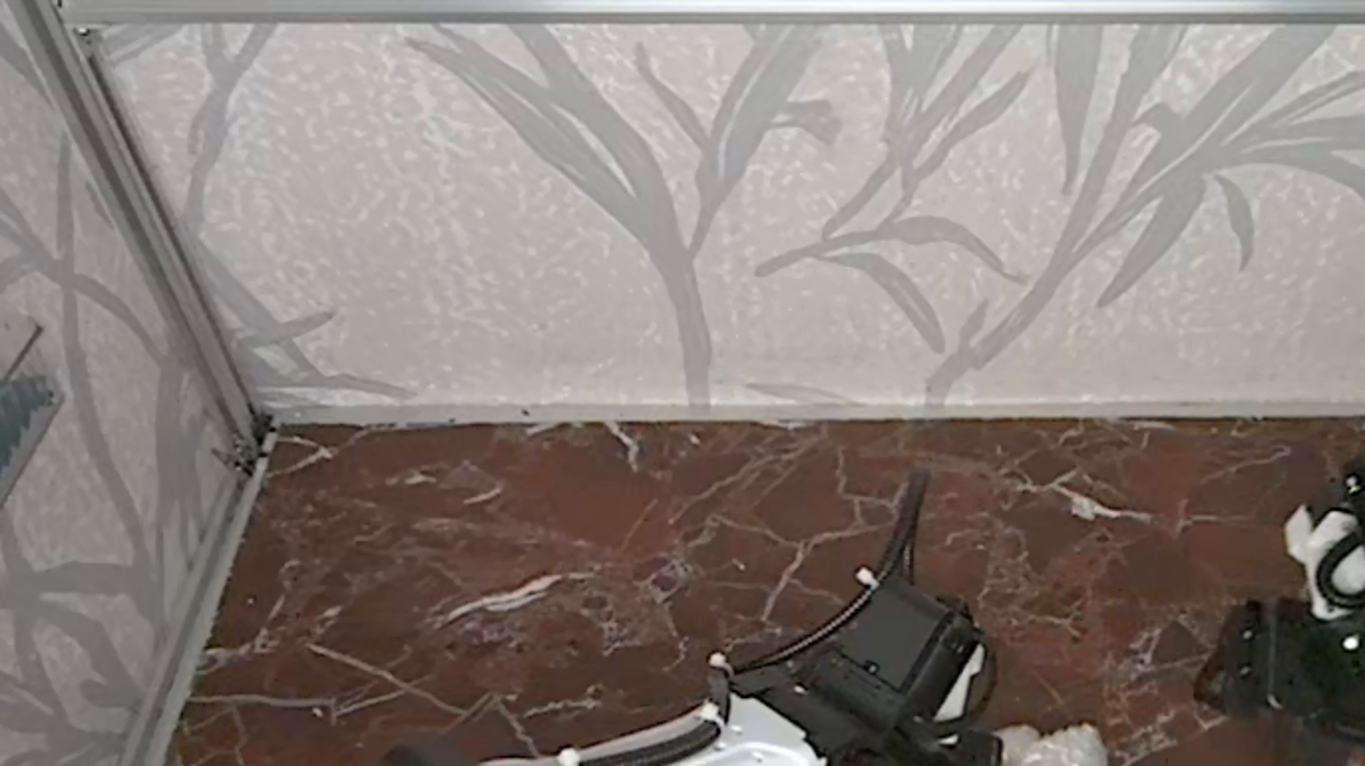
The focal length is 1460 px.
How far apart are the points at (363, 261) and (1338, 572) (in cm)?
78.0
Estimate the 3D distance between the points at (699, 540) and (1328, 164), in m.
0.556
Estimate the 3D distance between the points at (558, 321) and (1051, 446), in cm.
42.0
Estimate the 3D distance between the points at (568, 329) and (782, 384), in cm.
18.5
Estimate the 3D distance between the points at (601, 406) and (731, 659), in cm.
56.0
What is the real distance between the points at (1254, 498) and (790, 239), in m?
0.423
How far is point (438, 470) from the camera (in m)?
1.198
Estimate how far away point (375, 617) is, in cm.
110.5
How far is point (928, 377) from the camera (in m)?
1.247
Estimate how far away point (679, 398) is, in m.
1.267
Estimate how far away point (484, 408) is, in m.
1.268
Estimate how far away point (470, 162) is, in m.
1.086
